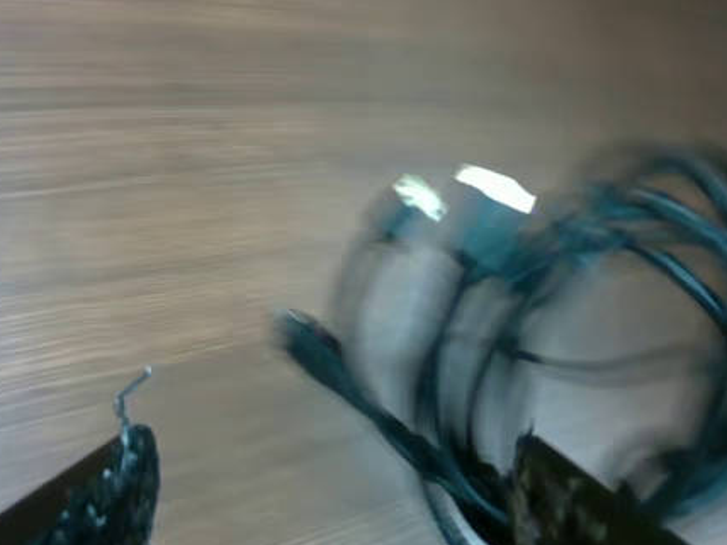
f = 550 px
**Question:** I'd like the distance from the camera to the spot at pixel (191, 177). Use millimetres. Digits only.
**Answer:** 330

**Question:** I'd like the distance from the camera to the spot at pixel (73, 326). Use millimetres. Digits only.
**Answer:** 293

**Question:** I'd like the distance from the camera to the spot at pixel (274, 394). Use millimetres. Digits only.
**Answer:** 345

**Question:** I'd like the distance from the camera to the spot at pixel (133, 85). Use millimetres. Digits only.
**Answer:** 318

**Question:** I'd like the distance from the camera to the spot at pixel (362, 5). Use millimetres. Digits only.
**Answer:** 402

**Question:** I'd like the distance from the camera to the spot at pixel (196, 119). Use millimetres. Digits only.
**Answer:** 335

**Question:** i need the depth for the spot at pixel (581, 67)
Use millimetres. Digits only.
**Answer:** 513

